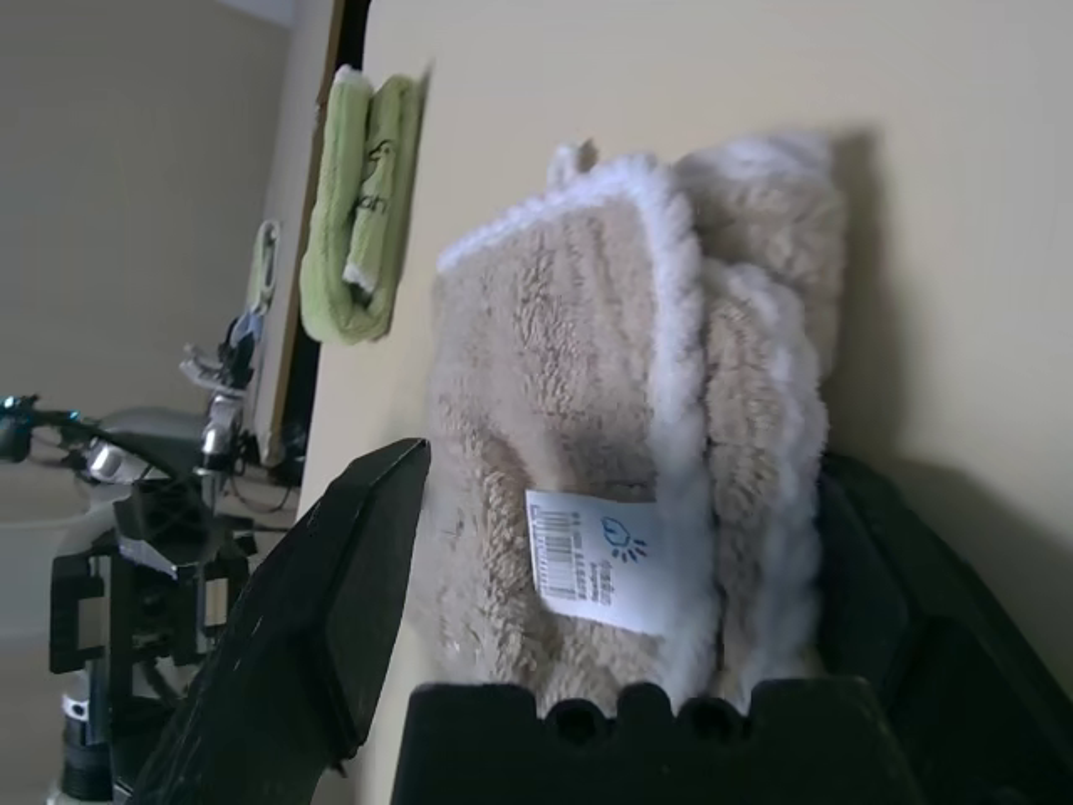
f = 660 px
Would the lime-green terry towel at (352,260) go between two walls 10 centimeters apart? Yes.
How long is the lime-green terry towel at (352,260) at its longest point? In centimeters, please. 15.9 centimeters.
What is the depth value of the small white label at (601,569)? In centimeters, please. 13.1 centimeters.
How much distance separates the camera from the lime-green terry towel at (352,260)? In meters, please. 0.411 meters.
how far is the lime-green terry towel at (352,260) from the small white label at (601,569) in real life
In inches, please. 13.0 inches.
